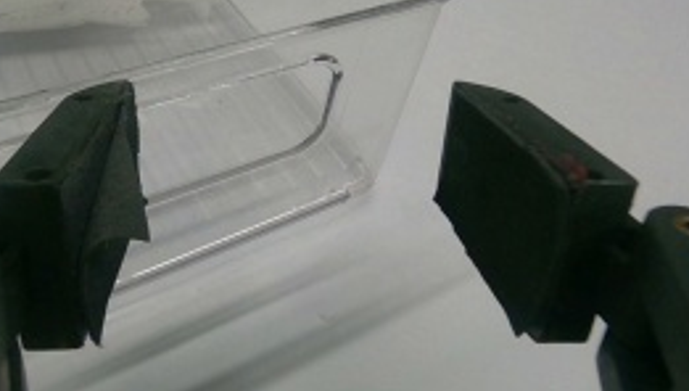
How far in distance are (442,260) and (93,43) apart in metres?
0.16

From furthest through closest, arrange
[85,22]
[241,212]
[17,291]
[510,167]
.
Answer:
[85,22], [241,212], [510,167], [17,291]

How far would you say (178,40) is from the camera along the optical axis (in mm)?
231

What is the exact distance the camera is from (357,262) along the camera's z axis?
0.18m

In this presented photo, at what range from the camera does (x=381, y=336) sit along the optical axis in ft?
0.56

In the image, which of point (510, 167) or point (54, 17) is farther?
point (54, 17)

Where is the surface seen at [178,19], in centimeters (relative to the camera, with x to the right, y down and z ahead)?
(-7.3, -7.7, 24.0)

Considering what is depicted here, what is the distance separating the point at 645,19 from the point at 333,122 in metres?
0.23

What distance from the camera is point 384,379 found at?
16.2 centimetres

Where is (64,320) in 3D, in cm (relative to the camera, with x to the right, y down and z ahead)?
(-3.9, 1.8, 7.6)

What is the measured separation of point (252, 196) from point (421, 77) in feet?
0.33

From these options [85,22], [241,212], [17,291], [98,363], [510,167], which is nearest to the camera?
[17,291]

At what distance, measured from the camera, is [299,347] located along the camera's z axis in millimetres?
162

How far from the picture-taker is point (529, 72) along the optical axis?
26.6cm

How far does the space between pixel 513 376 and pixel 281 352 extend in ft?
0.22

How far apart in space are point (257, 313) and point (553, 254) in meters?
0.10

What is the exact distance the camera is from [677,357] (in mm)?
67

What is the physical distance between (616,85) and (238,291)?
20.0 cm

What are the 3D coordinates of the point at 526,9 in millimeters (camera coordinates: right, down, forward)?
(91, -95, 301)

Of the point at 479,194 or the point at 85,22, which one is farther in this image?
the point at 85,22

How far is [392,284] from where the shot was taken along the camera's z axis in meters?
0.18

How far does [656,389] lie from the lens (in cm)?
7.5

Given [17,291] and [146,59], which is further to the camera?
[146,59]
